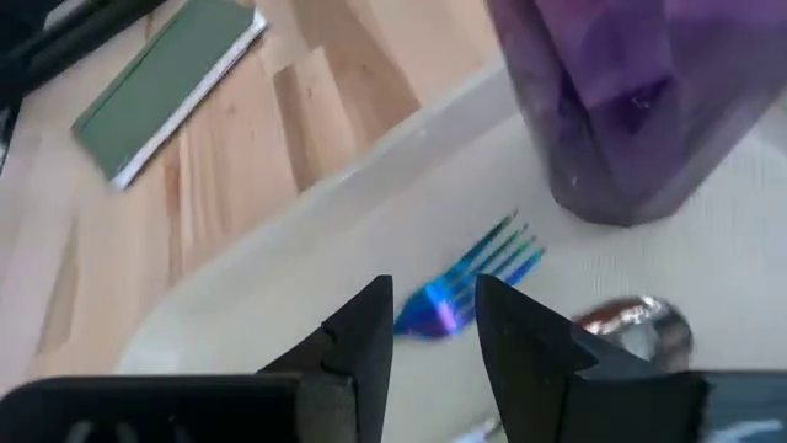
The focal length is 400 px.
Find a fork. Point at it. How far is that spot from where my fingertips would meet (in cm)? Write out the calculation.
Where the fingertips would meet: pixel (442, 289), depth ≈ 10.9 cm
Fork: pixel (438, 311), depth ≈ 17.1 cm
Forward = object depth − fingertip depth = 17.1 − 10.9 = 6.2 cm
Right of the fingertips ≈ 0.4 cm
Down from the fingertips ≈ 2.0 cm
Total distance = √(forward² + right² + down²) = √(6.2² + 0.4² + 2.0²) = 6.5 cm
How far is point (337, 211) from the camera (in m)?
0.207
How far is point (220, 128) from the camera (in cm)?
29.4
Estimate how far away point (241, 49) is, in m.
0.321
